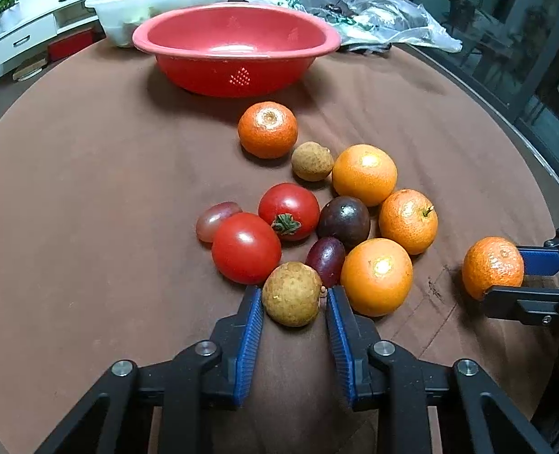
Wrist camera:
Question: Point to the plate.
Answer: Plate not visible

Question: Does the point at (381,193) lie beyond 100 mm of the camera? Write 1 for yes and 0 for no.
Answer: 1

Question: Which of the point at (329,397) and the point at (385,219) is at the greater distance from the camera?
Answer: The point at (385,219)

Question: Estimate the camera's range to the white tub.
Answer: Around 251 mm

